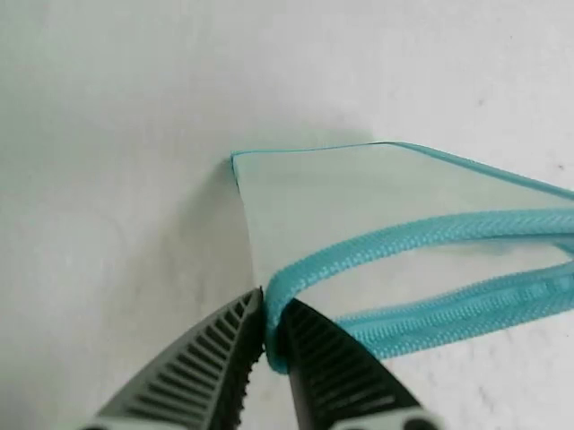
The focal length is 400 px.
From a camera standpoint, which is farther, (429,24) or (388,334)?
(429,24)

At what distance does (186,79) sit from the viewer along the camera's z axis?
320mm

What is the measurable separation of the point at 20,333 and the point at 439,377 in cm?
30.6

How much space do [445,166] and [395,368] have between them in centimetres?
15.9

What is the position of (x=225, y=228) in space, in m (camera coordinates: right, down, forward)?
(-0.047, 0.010, 0.306)

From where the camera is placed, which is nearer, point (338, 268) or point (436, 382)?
point (338, 268)

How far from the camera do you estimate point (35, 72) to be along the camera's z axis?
0.307 m

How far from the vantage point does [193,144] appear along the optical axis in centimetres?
31.3

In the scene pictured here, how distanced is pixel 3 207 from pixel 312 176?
22.2 cm

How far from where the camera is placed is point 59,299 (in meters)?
0.286

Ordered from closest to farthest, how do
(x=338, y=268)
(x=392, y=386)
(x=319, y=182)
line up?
(x=392, y=386), (x=338, y=268), (x=319, y=182)

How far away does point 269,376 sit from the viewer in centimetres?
29.2

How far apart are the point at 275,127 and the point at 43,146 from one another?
0.173 m

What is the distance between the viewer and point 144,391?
8.8 centimetres

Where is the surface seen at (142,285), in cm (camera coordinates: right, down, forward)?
(-10.4, 5.0, 29.3)

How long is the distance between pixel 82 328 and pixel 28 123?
0.156 m

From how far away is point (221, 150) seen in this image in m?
0.315

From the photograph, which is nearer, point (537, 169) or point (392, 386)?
point (392, 386)

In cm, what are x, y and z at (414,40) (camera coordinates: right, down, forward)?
(11.0, -15.0, 35.0)

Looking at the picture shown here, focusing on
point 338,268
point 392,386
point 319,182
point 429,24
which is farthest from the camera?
point 429,24

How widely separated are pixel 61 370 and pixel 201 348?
0.768ft

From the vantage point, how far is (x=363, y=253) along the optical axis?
0.463ft

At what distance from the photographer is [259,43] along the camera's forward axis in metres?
0.332
